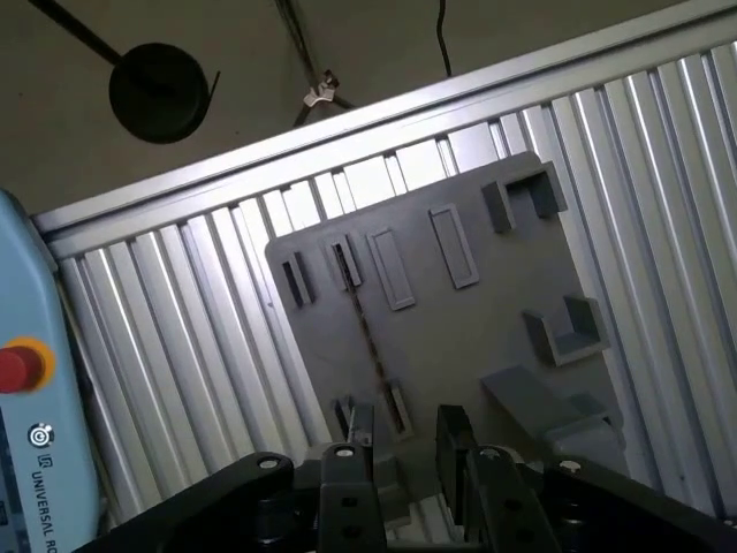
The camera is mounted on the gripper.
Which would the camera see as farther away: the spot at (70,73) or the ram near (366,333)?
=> the spot at (70,73)
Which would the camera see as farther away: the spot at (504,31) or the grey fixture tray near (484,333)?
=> the spot at (504,31)
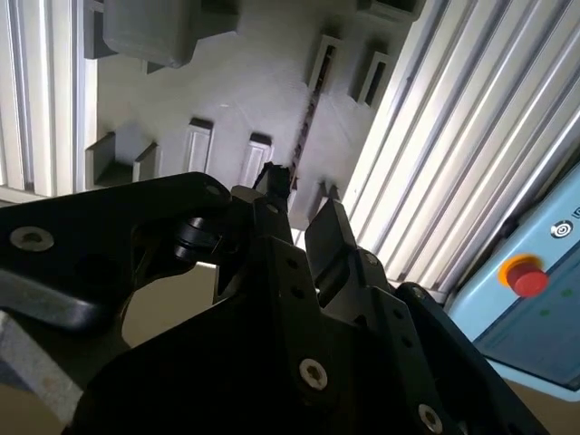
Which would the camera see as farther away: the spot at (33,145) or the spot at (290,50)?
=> the spot at (33,145)
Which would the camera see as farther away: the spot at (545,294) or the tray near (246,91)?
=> the spot at (545,294)
